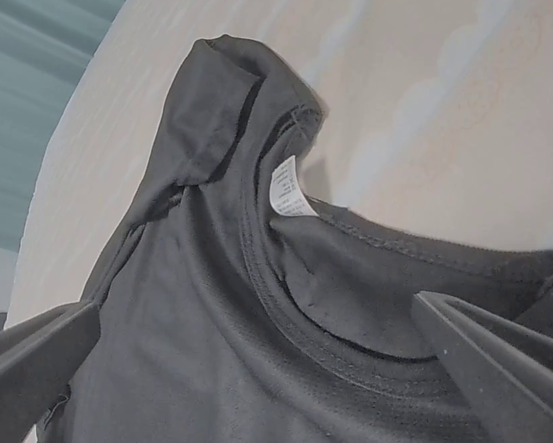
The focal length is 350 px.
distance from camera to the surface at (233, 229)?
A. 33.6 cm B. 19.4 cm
B. 19.4 cm
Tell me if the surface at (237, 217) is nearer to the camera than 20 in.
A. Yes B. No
A. Yes
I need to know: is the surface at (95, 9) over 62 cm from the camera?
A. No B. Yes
B. Yes
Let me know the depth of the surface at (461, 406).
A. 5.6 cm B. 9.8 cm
B. 9.8 cm
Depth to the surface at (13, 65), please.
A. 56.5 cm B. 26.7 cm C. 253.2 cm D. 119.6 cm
D. 119.6 cm
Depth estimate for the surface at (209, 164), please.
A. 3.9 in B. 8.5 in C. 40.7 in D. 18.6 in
B. 8.5 in
